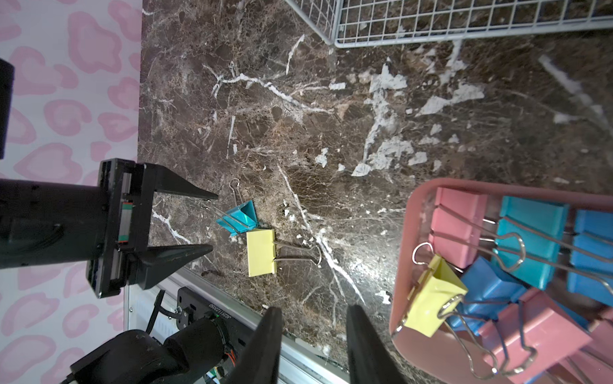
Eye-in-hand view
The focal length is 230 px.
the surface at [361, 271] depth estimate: 9.0 inches
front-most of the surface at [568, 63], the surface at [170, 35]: the surface at [568, 63]
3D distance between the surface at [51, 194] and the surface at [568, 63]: 13.8 inches
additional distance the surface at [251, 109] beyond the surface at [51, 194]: 5.7 inches
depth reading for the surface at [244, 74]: 11.8 inches
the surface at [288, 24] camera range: 10.3 inches
